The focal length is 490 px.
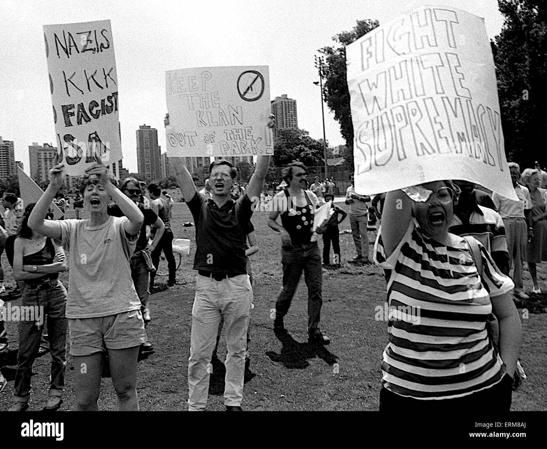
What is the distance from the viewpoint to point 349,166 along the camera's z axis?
5881 centimetres

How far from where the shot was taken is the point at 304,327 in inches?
271

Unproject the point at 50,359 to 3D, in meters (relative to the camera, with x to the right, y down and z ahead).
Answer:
(-2.72, 1.65, 6.04)

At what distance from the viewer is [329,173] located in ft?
233

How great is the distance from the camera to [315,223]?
7320 mm

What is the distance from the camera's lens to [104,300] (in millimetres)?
3600

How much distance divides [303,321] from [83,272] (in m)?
4.05

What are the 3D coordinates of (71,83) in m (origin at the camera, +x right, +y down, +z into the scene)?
(-1.68, -1.17, 4.11)

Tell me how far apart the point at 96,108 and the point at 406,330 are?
122 inches

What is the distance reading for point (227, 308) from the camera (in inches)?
167

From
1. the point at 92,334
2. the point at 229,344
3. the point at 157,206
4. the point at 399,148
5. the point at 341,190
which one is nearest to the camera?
the point at 399,148

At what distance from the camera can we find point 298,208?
6223 mm

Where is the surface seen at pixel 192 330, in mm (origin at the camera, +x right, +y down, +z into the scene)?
(-690, 902, 4188)

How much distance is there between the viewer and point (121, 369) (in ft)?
11.7

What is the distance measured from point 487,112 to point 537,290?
6.64m

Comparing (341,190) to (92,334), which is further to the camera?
(341,190)

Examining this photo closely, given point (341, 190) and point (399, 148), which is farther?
point (341, 190)

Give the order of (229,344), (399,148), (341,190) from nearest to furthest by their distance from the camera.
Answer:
(399,148) < (229,344) < (341,190)

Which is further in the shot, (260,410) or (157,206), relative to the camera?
(157,206)

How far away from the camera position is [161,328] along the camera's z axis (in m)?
6.98

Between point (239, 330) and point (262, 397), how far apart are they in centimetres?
88

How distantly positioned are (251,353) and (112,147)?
306cm

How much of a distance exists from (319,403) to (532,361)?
8.14 feet
